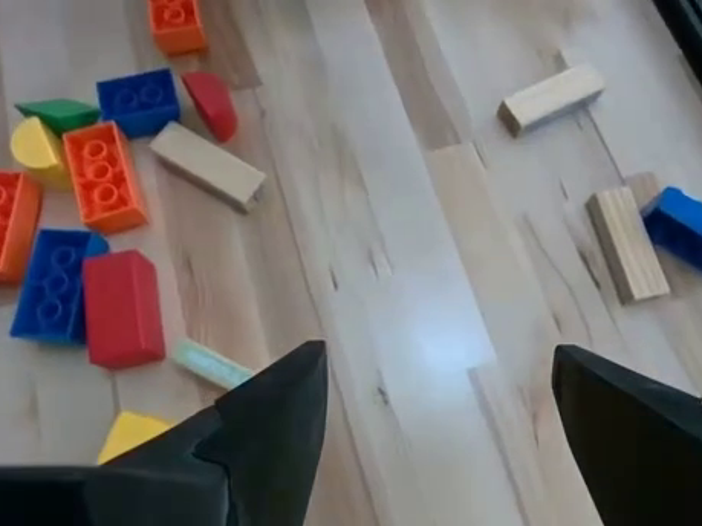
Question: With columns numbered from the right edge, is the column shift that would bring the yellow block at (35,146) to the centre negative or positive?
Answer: negative

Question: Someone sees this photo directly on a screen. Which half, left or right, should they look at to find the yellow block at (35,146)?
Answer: left

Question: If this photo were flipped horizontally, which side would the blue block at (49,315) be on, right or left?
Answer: right

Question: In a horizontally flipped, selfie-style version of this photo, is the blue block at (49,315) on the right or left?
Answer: right

